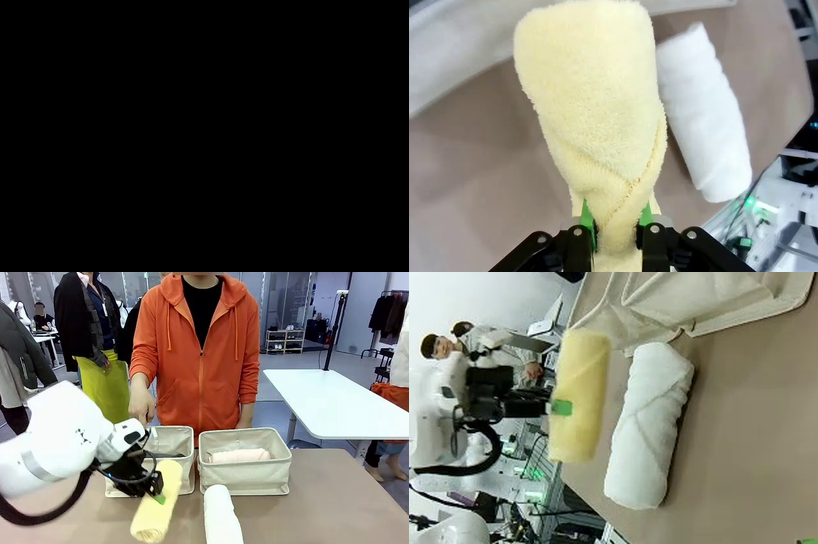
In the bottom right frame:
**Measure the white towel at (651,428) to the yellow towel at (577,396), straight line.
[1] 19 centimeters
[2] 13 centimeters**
[1]

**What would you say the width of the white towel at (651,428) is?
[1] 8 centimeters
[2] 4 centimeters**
[1]

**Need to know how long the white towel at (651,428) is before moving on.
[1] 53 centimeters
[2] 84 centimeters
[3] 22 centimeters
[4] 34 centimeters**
[3]

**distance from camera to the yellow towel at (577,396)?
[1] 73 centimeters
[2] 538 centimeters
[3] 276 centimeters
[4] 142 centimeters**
[1]

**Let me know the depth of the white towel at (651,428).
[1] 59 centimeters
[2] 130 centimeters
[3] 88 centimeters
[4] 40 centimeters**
[1]

